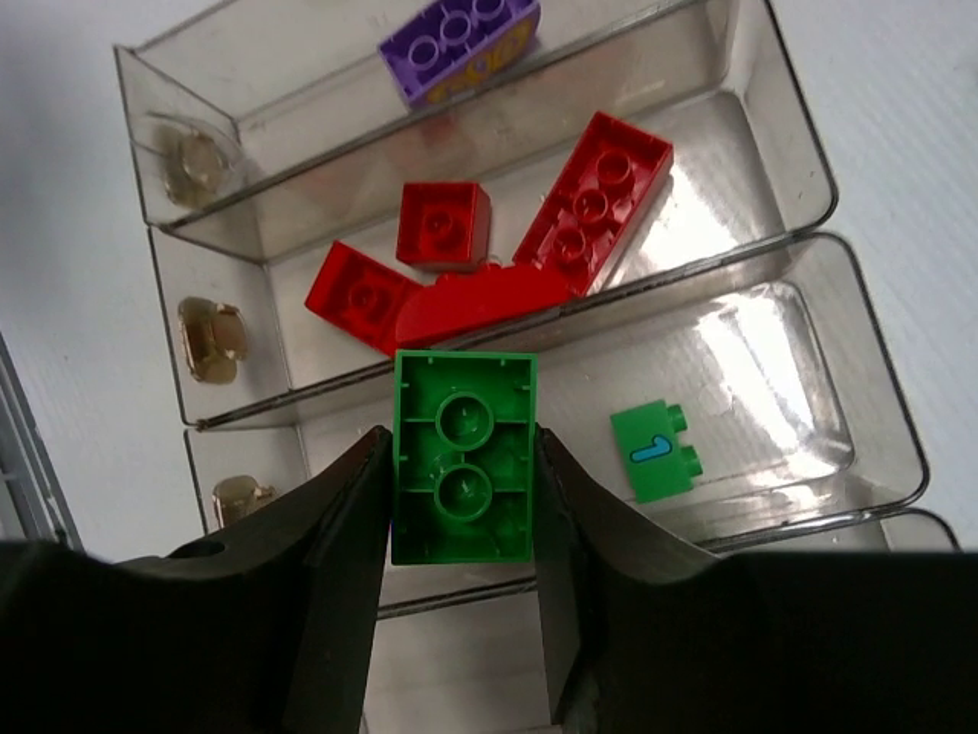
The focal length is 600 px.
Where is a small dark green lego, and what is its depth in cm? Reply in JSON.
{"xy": [660, 467], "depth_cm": 19.9}
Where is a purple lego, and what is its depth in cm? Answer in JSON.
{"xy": [456, 42], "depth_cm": 23.9}
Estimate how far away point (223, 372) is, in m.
0.24
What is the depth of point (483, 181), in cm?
25.6
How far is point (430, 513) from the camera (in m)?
0.14
